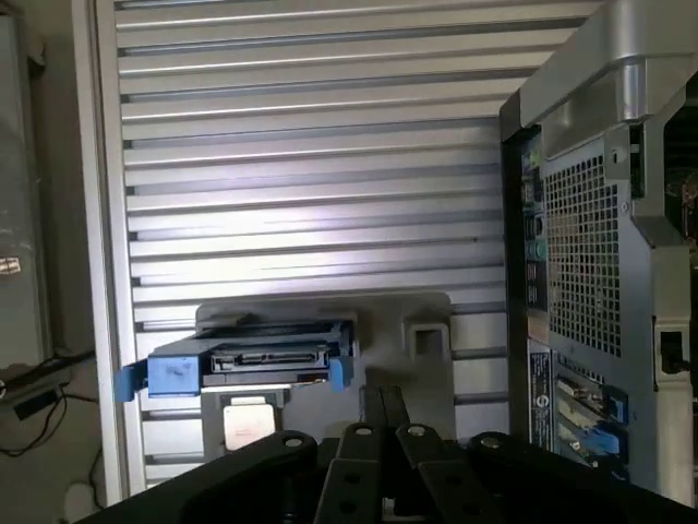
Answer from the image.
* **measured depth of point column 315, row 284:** 0.369 m
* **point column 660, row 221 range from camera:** 0.208 m
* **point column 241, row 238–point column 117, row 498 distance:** 0.258 m
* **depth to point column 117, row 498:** 0.379 m
